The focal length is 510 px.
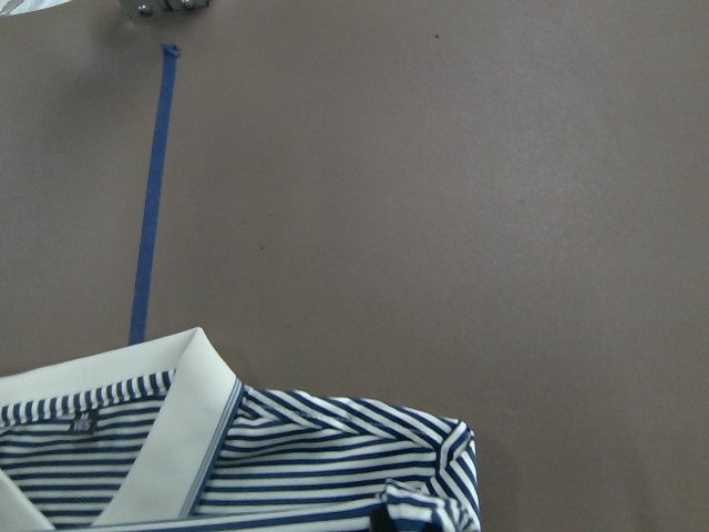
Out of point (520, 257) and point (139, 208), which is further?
point (139, 208)

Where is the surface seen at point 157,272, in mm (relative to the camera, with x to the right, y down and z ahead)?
(-118, 5, 306)

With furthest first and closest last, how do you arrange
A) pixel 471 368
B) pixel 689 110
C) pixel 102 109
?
1. pixel 102 109
2. pixel 689 110
3. pixel 471 368

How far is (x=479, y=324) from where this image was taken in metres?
0.27

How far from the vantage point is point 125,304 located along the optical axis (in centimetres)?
30.2

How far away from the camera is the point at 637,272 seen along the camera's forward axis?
26.2cm

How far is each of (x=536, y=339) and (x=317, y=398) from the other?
0.12 metres

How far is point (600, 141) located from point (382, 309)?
6.15 inches

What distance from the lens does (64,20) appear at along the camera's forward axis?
0.39 m

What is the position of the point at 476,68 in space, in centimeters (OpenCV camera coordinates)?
(7.5, -12.2, 31.8)

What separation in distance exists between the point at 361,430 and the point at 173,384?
0.343ft

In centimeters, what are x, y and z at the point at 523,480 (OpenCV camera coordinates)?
(7.8, 10.1, 23.9)

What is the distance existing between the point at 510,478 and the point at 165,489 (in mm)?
170

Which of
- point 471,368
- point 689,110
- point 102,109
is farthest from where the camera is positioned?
point 102,109

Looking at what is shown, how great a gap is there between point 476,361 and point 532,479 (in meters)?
0.06

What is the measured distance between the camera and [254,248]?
0.30m

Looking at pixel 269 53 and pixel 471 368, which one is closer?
pixel 471 368

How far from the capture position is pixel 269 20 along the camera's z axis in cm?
35.7

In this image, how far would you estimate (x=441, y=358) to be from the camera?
263mm

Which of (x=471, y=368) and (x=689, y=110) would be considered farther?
(x=689, y=110)

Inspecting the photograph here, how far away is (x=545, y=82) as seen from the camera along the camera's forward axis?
0.31m

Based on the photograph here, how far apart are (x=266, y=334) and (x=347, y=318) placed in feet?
0.15

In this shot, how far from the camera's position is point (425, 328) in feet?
0.88
